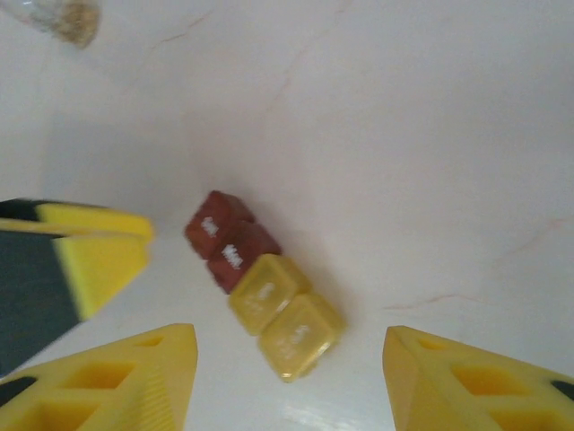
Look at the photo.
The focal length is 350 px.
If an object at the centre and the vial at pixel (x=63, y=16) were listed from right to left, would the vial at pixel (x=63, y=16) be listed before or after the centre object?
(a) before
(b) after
(b)
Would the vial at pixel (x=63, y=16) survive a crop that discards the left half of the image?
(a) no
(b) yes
(a)
